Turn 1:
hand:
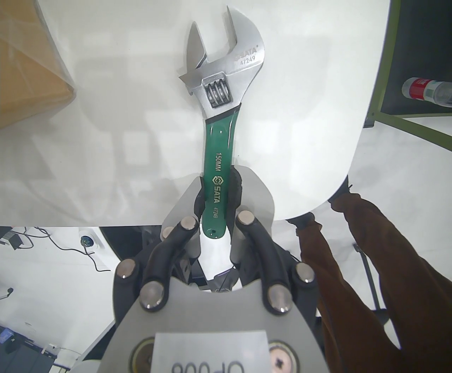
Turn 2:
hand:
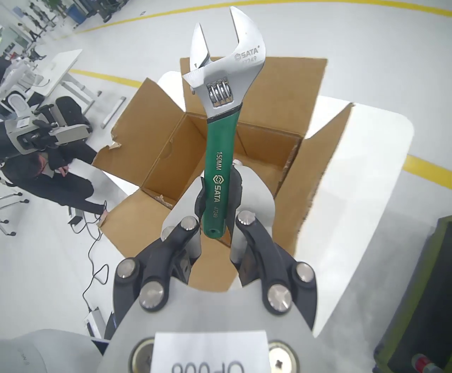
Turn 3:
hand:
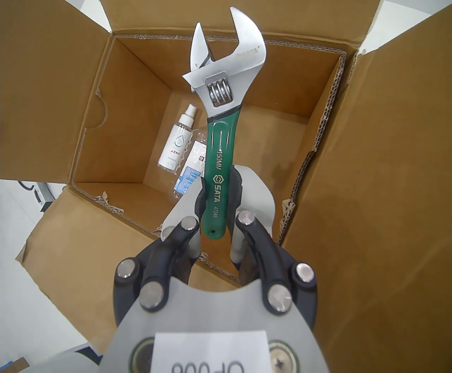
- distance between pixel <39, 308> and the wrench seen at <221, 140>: 2.565 m
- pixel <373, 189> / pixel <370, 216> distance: 0.015 m
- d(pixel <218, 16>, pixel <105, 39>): 0.174 m
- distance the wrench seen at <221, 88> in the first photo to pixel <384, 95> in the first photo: 0.689 m
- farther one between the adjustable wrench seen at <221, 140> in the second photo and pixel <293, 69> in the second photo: Pixel <293, 69> in the second photo
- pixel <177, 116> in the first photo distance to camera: 0.105 m
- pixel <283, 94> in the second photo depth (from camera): 0.286 m
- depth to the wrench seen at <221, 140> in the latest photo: 0.112 m
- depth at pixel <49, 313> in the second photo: 1.371 m
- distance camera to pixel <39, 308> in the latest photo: 1.471 m
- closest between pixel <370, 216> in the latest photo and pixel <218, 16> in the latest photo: Pixel <370, 216> in the latest photo
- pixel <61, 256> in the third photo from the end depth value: 1.295 m
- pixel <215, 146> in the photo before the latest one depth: 0.112 m
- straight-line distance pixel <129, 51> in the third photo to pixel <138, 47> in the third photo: 0.029 m
